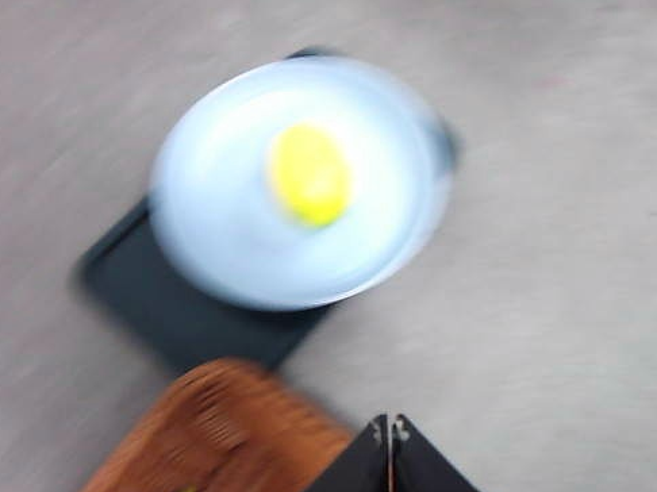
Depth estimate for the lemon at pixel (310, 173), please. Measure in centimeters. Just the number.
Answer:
41.0
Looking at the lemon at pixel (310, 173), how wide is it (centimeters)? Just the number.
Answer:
5.4
